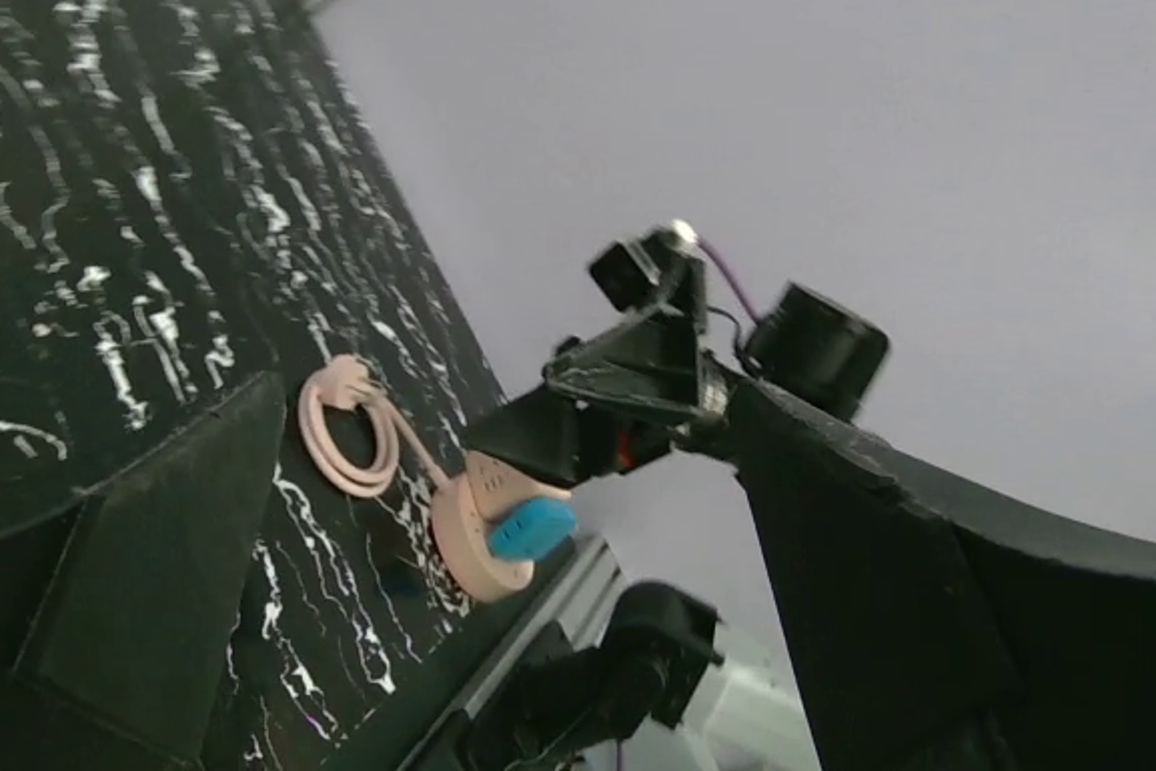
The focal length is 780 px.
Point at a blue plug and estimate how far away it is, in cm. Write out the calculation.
Pixel: (533, 531)
Opposite edges: (501, 558), (565, 501)
Size in pixels = sqrt((565 - 501)^2 + (558 - 501)^2) = 86 px
Actual size: about 6.5 cm
Depth = focal length * actual size / size in pixels = 780 * 6.5 / 86 = 59.0 cm
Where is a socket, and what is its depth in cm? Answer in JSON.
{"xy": [471, 529], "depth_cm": 58.7}
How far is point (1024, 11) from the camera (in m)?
0.704
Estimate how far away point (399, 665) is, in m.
0.485
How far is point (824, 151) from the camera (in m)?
0.771
